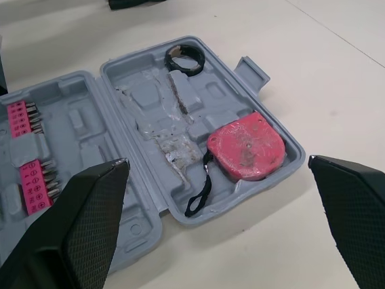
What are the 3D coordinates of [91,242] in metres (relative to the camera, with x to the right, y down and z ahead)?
(-0.026, 0.025, 0.069)

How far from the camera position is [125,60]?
0.293 meters

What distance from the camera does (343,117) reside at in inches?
10.68

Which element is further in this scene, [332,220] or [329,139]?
[329,139]

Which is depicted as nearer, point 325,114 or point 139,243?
point 139,243

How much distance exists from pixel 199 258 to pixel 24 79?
0.276 metres

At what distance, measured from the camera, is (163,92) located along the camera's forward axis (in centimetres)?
28.0

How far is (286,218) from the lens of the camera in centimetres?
20.9

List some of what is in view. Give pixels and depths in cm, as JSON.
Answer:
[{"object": "pink tape measure", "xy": [246, 146], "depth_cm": 22.3}]

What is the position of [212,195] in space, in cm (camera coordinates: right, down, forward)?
(1.6, 4.0, 21.1)

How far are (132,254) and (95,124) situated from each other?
127 mm

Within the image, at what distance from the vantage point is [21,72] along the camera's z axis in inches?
12.28

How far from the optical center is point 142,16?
385 mm

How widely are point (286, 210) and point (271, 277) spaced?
52 millimetres

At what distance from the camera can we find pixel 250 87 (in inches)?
10.36

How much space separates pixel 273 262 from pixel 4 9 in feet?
1.606

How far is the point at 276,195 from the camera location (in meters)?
0.220
